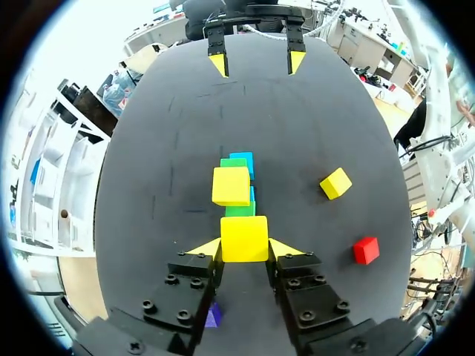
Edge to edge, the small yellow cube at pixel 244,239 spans 35 millimeters.
